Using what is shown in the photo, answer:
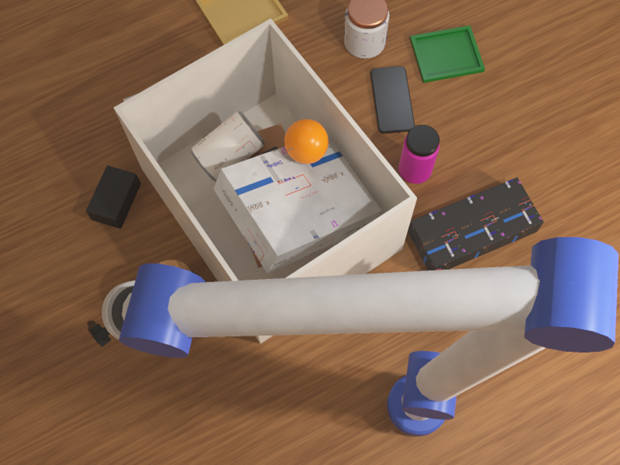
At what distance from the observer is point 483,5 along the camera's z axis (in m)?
1.578

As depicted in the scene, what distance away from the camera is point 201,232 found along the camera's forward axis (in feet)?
3.804

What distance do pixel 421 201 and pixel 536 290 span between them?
0.760 m

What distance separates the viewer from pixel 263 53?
1.359m

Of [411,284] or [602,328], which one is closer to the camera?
[602,328]

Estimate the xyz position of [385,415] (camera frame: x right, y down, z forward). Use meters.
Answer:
(0.123, 0.299, 1.274)

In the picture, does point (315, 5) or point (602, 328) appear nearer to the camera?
point (602, 328)

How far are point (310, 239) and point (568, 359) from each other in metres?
0.487

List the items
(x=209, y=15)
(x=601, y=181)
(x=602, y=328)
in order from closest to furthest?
(x=602, y=328) → (x=601, y=181) → (x=209, y=15)

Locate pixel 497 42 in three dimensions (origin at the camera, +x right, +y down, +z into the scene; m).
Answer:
(0.372, -0.376, 1.544)

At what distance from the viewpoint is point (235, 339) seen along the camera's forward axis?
132.3 cm

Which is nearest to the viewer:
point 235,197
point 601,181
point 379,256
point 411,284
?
point 411,284

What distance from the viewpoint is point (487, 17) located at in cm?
156.7

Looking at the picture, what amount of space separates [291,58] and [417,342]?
20.50 inches

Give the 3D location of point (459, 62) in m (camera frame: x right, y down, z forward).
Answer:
(0.293, -0.332, 1.524)

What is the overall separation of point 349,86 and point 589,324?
958mm

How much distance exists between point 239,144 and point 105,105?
0.349 meters

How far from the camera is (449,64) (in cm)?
152.2

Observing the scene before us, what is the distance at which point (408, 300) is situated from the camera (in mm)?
703

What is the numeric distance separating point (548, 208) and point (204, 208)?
622 mm

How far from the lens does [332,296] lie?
2.400 ft

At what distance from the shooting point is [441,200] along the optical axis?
1417mm

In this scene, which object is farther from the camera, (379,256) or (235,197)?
(379,256)
